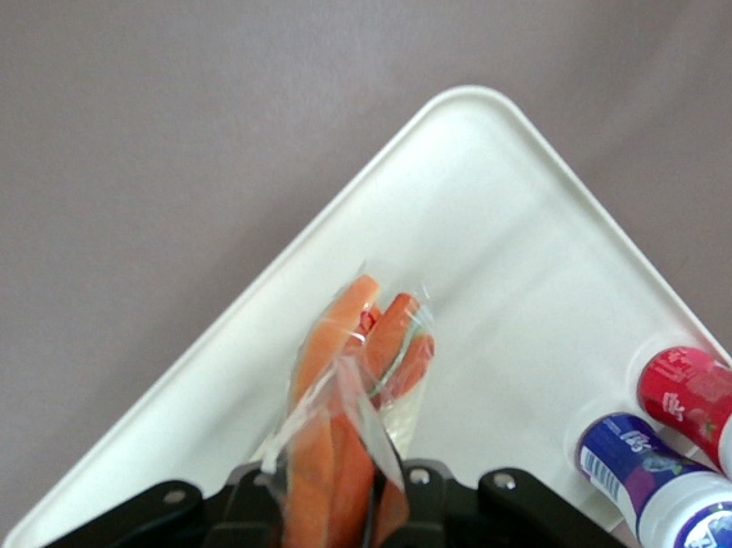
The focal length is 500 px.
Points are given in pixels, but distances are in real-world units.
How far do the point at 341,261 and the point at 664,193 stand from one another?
189 millimetres

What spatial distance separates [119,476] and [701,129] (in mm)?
381

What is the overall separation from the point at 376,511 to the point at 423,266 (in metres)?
0.174

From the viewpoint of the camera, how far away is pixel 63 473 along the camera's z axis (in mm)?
276

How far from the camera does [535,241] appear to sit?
0.273 m

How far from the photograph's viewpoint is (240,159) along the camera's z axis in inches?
9.91

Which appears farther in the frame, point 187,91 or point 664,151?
point 664,151

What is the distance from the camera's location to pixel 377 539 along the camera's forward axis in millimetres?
86

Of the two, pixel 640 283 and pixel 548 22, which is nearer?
pixel 548 22

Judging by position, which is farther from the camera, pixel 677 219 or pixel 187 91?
pixel 677 219

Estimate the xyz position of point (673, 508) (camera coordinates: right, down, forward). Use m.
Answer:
(0.139, 0.106, 0.220)

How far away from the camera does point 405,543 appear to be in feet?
0.263

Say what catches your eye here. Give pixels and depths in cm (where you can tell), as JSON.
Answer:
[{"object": "clear-wrapped sandwich", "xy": [358, 406]}, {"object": "pale tray", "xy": [498, 254], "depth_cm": 27.2}]

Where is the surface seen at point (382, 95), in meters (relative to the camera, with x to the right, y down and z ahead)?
(0.009, -0.092, 0.252)

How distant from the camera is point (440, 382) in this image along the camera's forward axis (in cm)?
28.3

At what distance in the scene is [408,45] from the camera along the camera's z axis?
0.814 ft

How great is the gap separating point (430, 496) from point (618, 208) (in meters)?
0.233

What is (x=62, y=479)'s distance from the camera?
0.896ft
